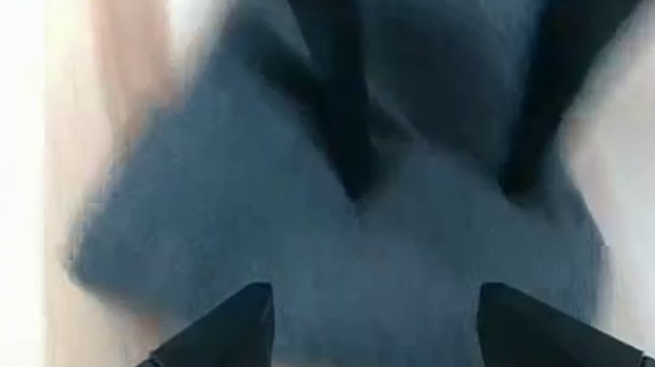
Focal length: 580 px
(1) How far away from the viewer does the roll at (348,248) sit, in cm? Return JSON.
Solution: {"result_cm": 16.1}
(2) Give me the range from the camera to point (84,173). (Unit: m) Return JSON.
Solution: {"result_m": 0.173}
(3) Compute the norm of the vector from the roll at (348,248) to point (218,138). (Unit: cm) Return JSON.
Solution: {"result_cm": 4.9}
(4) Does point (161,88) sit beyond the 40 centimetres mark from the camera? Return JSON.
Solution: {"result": false}
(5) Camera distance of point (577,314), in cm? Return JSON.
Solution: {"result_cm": 15.8}
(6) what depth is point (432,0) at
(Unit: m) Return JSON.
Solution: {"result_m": 0.193}
